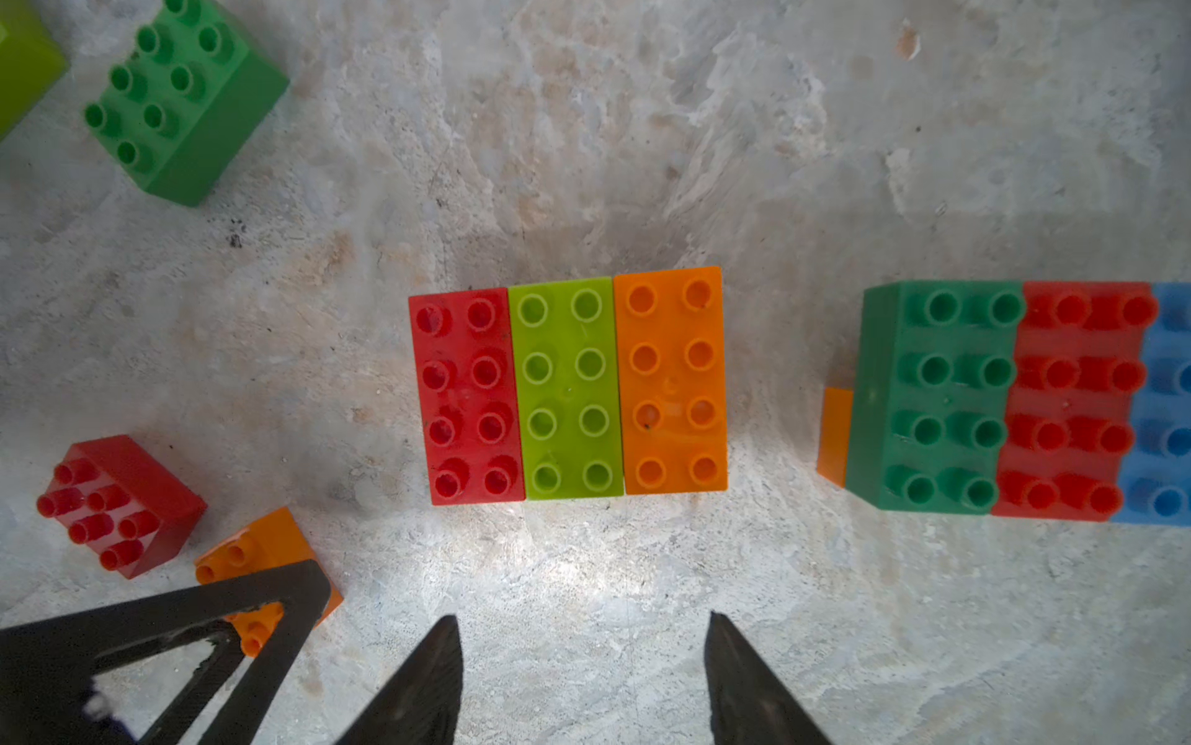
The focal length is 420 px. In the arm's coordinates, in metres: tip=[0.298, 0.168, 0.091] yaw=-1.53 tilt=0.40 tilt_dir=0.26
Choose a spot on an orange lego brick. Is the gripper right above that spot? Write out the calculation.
Orange lego brick: at (667, 303)
Spot straight below the gripper: (598, 508)
Gap right in the image ≈ 0.022 m
Gap up in the image ≈ 0.073 m
Image right, in the arm's axes = (cos(yaw), sin(yaw)) = (cos(-1.53), sin(-1.53)) = (0.041, -0.999)
Image up, in the arm's axes = (-sin(yaw), cos(yaw)) = (0.999, 0.041)
Move = gap right × image right + gap up × image up = 0.022 × (0.041, -0.999) + 0.073 × (0.999, 0.041) = (0.074, -0.019) m
New position = tip + move = (0.298, 0.168) + (0.074, -0.019) = (0.372, 0.149) m
Length of the move = √(0.074² + (-0.019)²) = 0.076 m
Lined up (within 0.02 m)? 0.076 ≥ 0.02, so no
